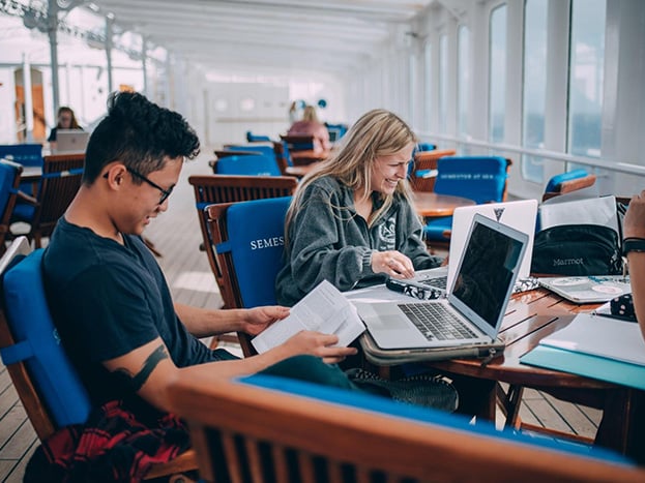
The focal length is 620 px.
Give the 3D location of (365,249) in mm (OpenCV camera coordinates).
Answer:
(142, 27, 2014)

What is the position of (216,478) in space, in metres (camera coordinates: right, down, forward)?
(-0.13, 0.29, 0.76)

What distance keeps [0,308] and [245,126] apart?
94.1 feet

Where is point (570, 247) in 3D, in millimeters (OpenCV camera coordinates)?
(832, 21, 2067)

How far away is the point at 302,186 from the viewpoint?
7.19 ft

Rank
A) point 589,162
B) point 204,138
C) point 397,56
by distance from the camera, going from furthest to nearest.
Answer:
1. point 204,138
2. point 397,56
3. point 589,162

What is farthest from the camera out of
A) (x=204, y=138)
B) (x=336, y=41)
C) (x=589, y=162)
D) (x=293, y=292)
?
(x=204, y=138)

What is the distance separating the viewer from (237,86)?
29396 mm

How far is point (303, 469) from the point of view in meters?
0.69

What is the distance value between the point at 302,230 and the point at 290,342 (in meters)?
0.70

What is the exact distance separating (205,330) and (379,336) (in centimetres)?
56

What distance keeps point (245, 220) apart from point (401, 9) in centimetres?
882

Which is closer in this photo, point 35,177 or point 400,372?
point 400,372

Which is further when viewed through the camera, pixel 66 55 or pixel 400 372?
pixel 66 55

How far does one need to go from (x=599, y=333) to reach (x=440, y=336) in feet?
1.25

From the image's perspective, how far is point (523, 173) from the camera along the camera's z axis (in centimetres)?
694

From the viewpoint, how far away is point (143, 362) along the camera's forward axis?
1.19m

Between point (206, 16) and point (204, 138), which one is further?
point (204, 138)

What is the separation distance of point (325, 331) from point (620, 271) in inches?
45.8

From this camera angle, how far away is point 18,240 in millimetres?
1411

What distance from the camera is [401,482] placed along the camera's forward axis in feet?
2.19

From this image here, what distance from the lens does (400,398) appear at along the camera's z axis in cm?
151

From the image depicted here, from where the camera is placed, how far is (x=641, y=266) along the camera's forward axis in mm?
1452
